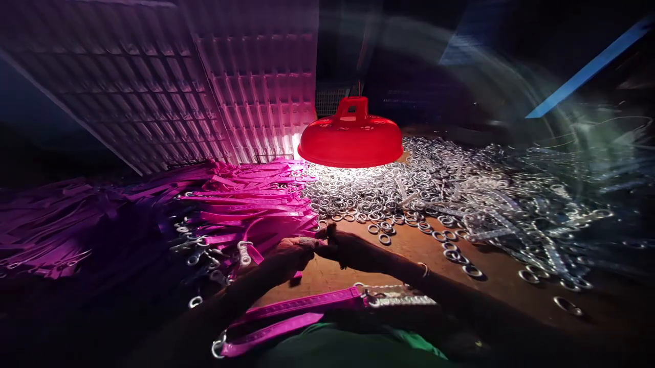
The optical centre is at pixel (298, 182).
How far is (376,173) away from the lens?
0.53 metres

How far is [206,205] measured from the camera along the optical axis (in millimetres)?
421

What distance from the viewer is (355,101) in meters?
0.34

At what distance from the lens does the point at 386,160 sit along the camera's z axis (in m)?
0.36

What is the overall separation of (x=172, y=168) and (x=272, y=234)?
53.8 cm

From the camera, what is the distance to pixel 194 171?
1.927 feet

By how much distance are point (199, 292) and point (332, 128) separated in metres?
0.53

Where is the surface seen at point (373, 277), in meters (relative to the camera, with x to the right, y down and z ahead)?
(0.156, 0.261, 0.330)

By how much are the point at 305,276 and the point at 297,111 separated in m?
0.59

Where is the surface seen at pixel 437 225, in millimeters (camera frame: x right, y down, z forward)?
(374, 151, 427)

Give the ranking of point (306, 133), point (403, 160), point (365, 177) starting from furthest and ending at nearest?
1. point (403, 160)
2. point (365, 177)
3. point (306, 133)

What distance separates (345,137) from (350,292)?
40.0 cm

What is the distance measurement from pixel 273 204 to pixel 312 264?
0.674 ft

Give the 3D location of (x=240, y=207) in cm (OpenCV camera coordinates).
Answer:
(-14.7, 8.3, 40.8)

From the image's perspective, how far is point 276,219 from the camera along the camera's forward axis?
1.295ft

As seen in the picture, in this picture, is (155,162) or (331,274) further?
(155,162)

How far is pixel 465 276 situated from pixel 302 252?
1.171 ft

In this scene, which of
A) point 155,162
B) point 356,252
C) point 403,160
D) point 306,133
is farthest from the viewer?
point 403,160

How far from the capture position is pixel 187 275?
1.074ft

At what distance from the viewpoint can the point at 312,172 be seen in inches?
22.54

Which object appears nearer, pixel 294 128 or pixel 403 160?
pixel 294 128

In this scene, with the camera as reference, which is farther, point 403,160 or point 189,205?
point 403,160

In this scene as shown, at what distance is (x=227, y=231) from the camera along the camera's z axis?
36.9cm
